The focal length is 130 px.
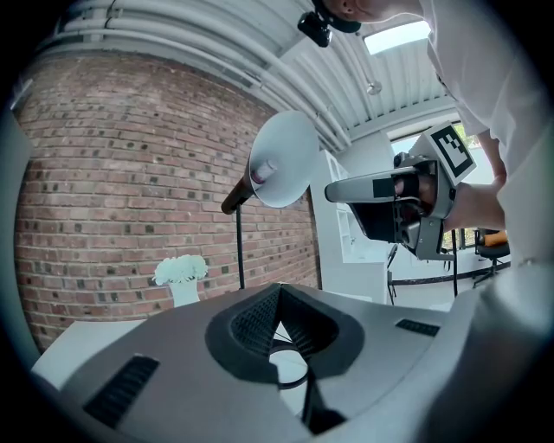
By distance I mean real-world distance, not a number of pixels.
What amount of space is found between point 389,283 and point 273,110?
246.0 centimetres

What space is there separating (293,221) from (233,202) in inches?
34.98

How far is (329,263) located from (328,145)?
6.819ft

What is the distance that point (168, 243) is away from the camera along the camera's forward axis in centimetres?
49.9

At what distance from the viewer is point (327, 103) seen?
1556 mm

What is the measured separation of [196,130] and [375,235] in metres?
1.01

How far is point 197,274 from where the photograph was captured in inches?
10.79

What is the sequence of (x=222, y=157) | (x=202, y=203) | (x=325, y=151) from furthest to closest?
(x=325, y=151) > (x=222, y=157) > (x=202, y=203)

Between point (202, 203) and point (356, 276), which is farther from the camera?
point (356, 276)

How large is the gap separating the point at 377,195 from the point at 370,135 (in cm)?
288.5

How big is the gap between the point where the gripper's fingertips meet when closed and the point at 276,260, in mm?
887

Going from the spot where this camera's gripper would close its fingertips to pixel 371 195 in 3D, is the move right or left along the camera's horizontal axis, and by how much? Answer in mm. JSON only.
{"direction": "right", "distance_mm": 92}

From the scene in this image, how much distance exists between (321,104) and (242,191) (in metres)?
1.77

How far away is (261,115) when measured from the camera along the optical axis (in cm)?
113.7

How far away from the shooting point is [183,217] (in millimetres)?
567

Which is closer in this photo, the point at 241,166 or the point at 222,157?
the point at 222,157

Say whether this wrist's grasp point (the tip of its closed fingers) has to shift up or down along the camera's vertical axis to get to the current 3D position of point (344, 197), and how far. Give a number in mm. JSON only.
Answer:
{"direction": "up", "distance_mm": 79}

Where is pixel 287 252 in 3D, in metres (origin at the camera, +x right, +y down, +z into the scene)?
(0.076, 0.272, 1.057)

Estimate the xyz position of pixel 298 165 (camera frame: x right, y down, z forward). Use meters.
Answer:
(0.040, -0.109, 0.253)

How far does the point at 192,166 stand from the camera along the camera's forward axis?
24.76 inches

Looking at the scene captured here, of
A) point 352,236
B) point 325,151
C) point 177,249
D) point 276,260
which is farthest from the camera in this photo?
point 352,236

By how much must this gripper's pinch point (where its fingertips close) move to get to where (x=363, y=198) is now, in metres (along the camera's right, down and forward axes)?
(0.085, -0.076, 0.019)

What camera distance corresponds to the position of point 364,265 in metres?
0.98

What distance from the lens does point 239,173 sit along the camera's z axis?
84.9 cm

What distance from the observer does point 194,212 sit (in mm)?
613

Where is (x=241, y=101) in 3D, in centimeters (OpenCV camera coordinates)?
(-34.6, -111.4, 96.6)

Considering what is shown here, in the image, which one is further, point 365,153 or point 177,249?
point 365,153
